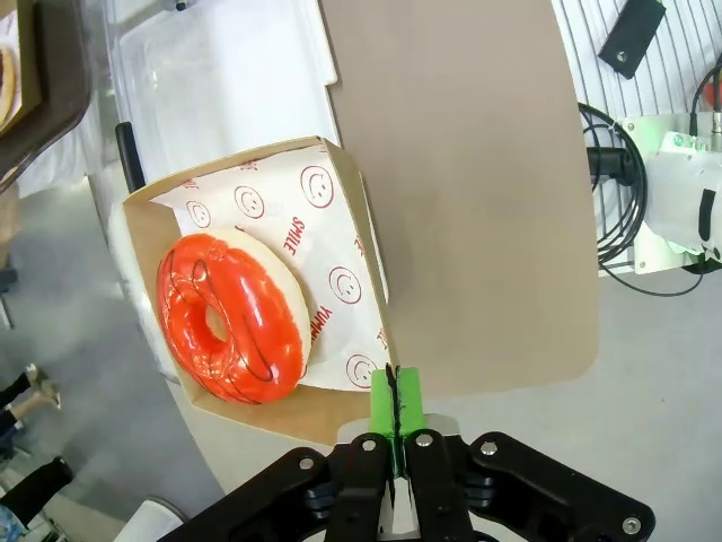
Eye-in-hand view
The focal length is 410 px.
<question>For this image, is the camera closer to the point at [578, 360] or not, when compared with the point at [34, 440]?</question>
<answer>yes</answer>
<question>How far is the point at [658, 330] from me, looking through this camera?</question>
<answer>The camera is 46.5 in from the point at [658, 330].</answer>
<question>Can you tell how far the point at [257, 24] is from the camera?</question>
<answer>Depth: 16.0 in.</answer>
<question>how far is it the point at [624, 396] to the point at [562, 200]</question>
<answer>Best guess: 51.4 in.</answer>
<question>I need to know which is nearer the camera, the point at [562, 200] or the point at [624, 396].</question>
<answer>The point at [562, 200] sits closer.</answer>
<question>what is distance of the point at [178, 315] to the camera</question>
<answer>Depth: 7.3 in.</answer>
